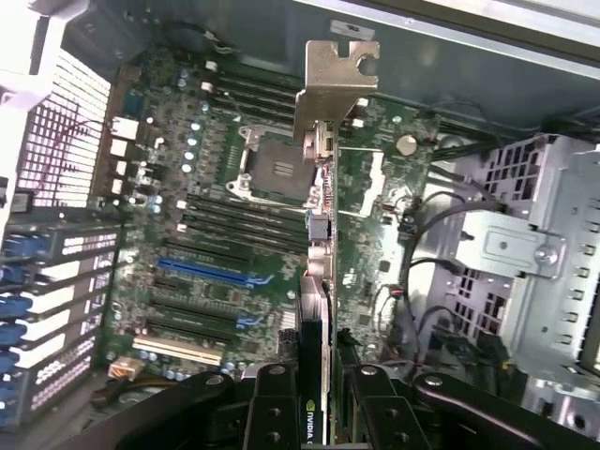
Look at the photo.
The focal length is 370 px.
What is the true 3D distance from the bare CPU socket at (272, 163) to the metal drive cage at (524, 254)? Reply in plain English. Around 23.7cm, point to point.
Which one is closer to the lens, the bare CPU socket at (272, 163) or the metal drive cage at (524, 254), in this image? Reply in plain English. The nearer one is the metal drive cage.
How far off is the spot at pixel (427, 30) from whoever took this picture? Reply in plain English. Roughly 21.9cm from the viewpoint.
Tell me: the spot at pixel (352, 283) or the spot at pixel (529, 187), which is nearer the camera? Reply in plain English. Closer: the spot at pixel (529, 187)
